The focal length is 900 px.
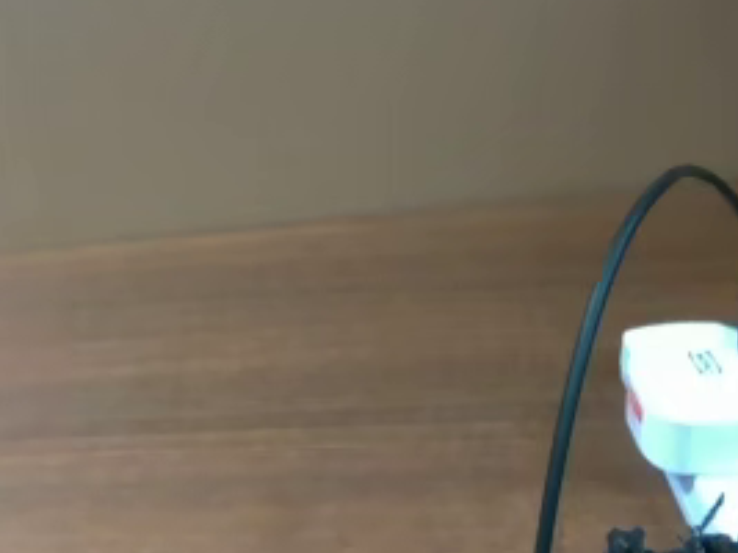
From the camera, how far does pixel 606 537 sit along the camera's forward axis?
1.164ft

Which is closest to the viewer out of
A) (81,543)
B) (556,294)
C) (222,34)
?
(81,543)

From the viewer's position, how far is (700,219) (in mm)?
587

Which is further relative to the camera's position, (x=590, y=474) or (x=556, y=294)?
(x=556, y=294)

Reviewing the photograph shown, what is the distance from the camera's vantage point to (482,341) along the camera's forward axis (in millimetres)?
482

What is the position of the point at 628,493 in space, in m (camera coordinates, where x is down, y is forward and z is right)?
(0.086, 0.376, 0.101)

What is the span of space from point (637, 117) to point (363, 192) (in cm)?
18.5

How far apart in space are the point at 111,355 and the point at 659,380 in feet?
0.95

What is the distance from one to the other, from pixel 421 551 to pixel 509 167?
0.34 m

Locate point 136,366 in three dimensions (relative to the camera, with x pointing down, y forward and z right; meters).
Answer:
(0.049, 0.483, -0.128)

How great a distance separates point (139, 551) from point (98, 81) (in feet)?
1.12

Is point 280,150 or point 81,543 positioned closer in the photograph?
point 81,543

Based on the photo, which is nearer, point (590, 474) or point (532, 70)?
point (590, 474)

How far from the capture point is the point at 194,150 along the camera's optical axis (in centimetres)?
60.9

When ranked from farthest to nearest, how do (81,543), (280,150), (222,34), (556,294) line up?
(280,150) > (222,34) > (556,294) > (81,543)

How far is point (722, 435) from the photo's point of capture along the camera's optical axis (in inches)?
13.30

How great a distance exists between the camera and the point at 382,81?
23.36 inches

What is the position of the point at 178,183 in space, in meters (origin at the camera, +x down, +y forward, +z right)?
(-0.065, 0.619, -0.135)

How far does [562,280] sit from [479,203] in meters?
0.12

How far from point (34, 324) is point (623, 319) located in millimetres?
340

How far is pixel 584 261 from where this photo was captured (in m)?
0.55

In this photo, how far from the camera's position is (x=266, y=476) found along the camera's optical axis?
397 millimetres

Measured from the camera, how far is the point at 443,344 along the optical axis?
481 millimetres
